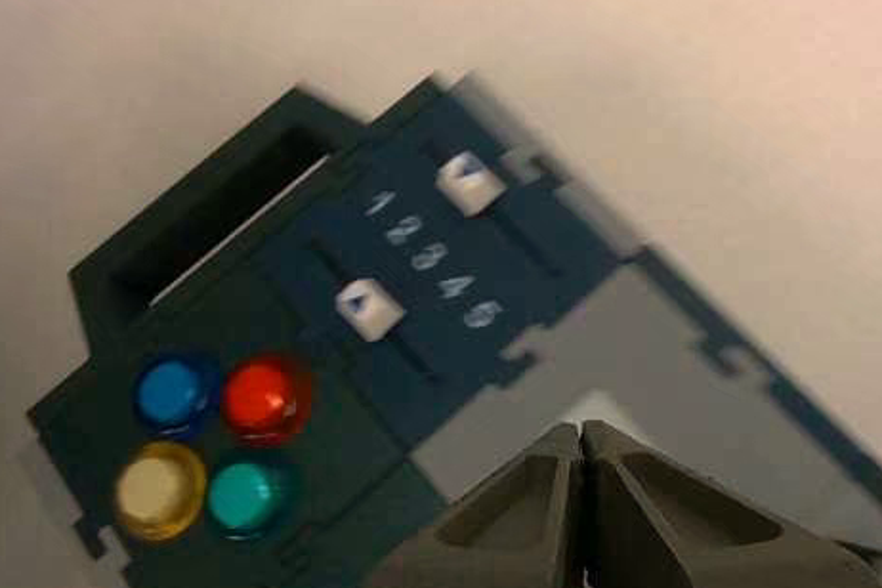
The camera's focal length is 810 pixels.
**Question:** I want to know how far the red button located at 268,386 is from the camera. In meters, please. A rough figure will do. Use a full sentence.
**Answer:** The red button located at 268,386 has a depth from the camera of 0.27 m.

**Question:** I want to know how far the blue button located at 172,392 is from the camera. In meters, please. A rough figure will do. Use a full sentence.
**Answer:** The blue button located at 172,392 has a depth from the camera of 0.28 m.

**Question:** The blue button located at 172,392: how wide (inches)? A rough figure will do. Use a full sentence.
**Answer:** The blue button located at 172,392 has a width of 1 in.

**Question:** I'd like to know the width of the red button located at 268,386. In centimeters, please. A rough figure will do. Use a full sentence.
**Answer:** The width across the red button located at 268,386 works out to 3 cm.

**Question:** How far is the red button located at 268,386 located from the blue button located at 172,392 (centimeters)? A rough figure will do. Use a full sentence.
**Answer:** The distance of the red button located at 268,386 from the blue button located at 172,392 is about 4 cm.

